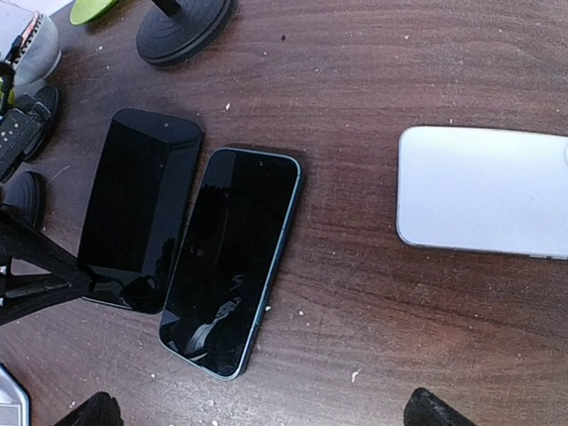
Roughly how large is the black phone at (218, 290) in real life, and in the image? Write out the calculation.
True size ≈ 14.7 cm
Edge pixels: (195, 365), (261, 153)
Size in the image = √((261 − 195)² + (365 − 153)²) = 222 px
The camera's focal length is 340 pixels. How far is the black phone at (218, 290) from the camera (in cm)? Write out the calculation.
Distance from the camera = focal length × true size / size in the image = 340 × 14.7 / 222 = 22.5 cm
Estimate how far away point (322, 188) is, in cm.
20.2
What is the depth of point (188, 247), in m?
0.228
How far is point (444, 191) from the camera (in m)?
0.163
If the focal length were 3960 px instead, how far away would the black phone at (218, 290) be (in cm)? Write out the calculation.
Distance from the camera = focal length × true size / size in the image = 3960 × 14.7 / 222 = 262.2 cm
